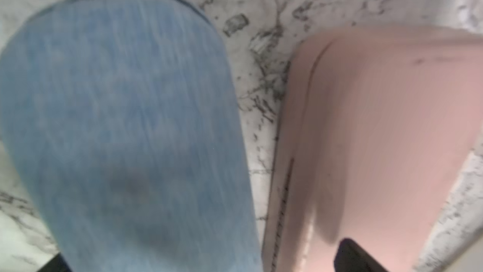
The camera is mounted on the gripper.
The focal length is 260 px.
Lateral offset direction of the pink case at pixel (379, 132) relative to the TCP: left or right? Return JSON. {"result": "right"}
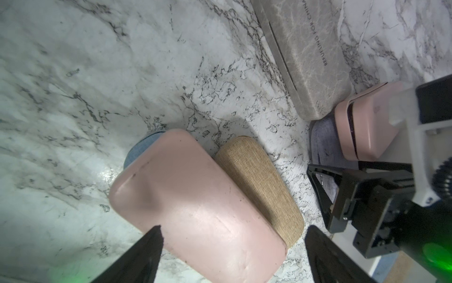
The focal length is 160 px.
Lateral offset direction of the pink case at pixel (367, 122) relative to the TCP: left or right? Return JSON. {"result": "right"}
